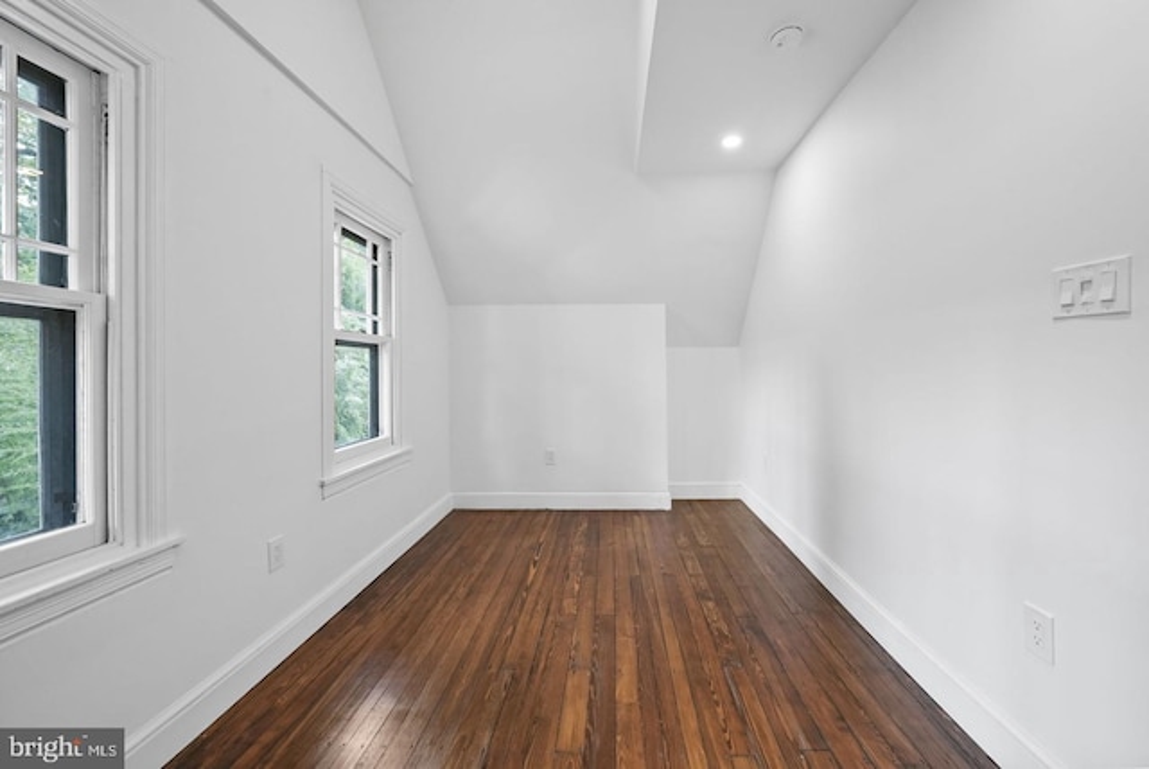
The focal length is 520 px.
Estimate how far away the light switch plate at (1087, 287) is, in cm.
119.0
